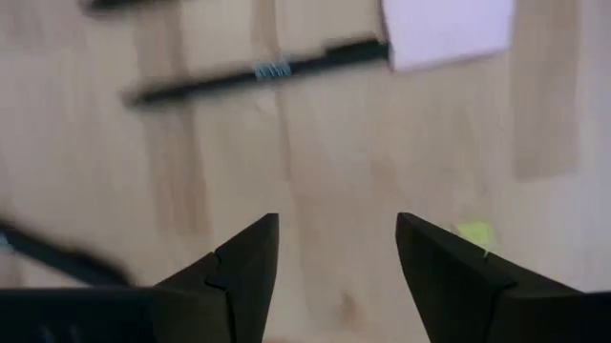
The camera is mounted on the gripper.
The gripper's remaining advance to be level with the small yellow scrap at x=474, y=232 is 73 mm.
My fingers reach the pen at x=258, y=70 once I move 35 mm left, 50 mm up and 70 mm forward.
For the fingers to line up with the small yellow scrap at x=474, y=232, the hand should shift 95 mm right.
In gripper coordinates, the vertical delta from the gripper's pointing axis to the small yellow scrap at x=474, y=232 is 47 mm down.
